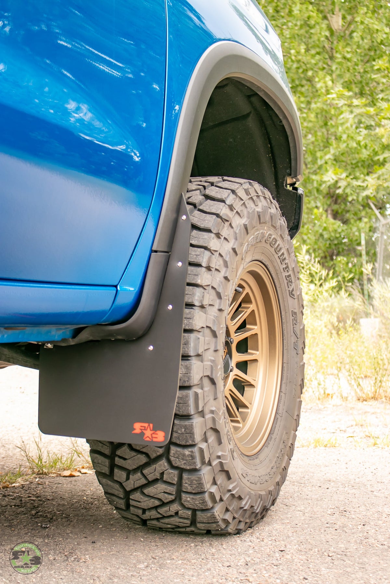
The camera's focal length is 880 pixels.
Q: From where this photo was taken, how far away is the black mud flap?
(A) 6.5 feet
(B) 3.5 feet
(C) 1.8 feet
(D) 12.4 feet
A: A
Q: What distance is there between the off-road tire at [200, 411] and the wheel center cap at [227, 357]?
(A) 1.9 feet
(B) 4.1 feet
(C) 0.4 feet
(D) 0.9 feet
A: D
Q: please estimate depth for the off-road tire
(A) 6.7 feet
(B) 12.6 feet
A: A
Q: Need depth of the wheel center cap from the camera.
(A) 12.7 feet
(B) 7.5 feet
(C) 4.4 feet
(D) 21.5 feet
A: B
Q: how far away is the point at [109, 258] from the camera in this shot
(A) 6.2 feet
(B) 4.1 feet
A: A
